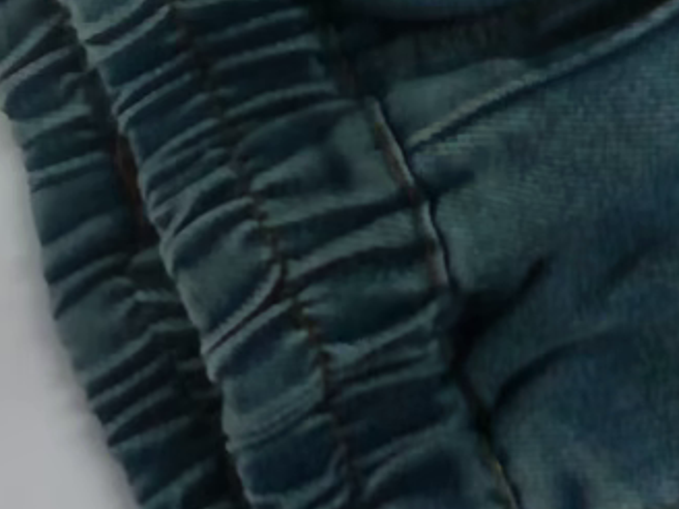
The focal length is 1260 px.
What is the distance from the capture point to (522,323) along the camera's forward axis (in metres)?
0.202

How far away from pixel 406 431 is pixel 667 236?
0.052 m

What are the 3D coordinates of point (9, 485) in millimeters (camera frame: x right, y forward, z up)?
(-53, 202, -37)

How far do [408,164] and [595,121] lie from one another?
3.0 centimetres

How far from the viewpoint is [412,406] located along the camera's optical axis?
0.198 m

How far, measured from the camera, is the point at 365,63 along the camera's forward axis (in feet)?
0.673

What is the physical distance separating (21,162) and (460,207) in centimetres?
7.3

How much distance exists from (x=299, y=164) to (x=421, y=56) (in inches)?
1.06

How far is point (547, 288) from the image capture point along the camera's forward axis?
0.202 m

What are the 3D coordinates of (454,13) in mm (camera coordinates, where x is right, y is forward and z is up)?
(19, 206, 39)

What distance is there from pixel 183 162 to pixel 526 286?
0.190 ft

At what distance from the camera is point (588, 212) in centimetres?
20.2

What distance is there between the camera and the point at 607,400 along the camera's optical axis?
0.665 feet

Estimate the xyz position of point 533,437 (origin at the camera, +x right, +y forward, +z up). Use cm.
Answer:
(3.0, 20.0, -2.8)

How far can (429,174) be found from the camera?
20.1 cm

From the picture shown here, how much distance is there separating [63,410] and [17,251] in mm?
28

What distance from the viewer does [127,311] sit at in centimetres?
20.5

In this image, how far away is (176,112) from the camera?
201mm
